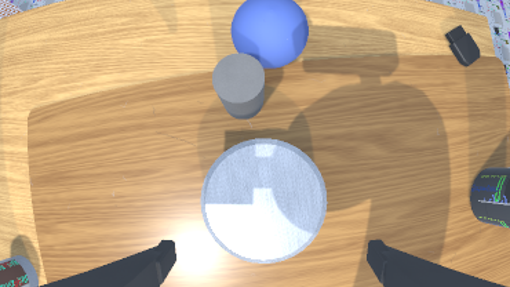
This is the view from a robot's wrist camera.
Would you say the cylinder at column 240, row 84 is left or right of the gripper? left
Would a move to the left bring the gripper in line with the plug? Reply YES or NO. NO
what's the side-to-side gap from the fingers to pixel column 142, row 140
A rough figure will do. left 10 cm
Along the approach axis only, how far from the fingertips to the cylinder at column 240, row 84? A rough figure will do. 6 cm
